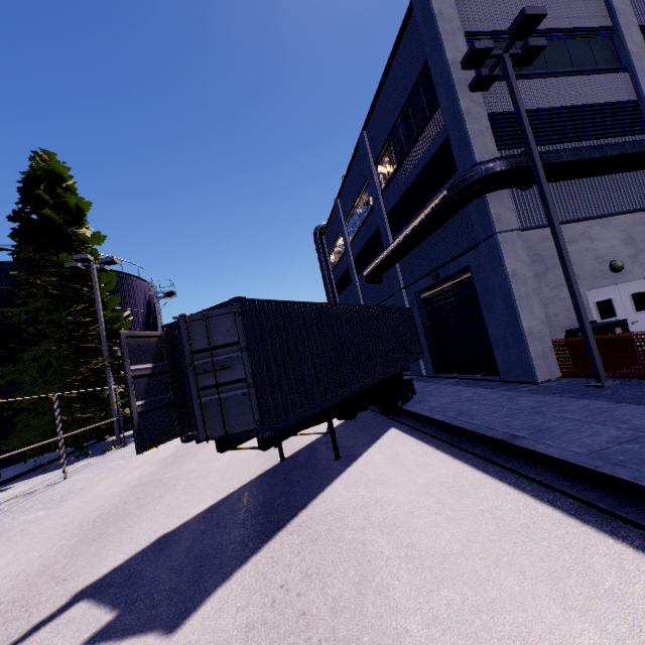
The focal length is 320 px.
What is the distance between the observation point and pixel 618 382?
8.39 meters

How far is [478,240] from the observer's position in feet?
38.1

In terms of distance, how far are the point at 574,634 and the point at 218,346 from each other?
5214mm

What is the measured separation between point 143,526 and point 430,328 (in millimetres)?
14809

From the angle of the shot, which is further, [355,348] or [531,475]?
[355,348]

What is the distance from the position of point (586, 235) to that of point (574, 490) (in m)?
11.0

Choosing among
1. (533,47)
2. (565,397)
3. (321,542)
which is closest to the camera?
(321,542)

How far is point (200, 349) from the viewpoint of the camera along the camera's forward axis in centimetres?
554

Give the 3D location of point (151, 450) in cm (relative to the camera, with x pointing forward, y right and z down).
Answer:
(1415, -749, 564)

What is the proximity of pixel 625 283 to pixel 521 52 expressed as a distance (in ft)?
28.1

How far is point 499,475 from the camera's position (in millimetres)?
5203

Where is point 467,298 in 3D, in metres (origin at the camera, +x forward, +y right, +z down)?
(13.75, 6.17, -1.01)

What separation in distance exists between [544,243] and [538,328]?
3104 mm

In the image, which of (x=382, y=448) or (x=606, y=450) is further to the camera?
(x=382, y=448)

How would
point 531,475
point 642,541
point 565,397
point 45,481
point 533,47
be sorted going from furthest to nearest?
point 45,481 → point 533,47 → point 565,397 → point 531,475 → point 642,541

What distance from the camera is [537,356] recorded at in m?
10.4

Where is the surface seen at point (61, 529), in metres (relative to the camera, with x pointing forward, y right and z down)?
(7.04, -5.69, 4.52)

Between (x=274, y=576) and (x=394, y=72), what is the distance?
19.1 meters

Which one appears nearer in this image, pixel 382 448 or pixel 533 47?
pixel 382 448

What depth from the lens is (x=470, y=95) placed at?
446 inches

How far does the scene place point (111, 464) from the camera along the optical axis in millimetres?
12852

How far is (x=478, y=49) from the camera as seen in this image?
912 cm

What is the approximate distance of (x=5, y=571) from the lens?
5605 millimetres
